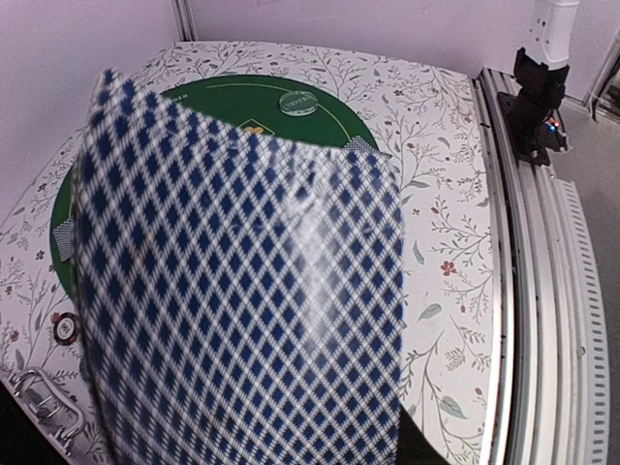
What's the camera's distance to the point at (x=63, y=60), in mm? Roughly 418 millimeters from the viewpoint.
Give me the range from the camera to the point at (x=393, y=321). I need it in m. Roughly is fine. About 0.06 meters.
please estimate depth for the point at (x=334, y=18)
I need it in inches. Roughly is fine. That's 25 inches.
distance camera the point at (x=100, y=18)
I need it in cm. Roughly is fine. Around 46 centimeters.
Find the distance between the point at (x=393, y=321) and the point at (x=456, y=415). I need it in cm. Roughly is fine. Looks like 27 centimeters.
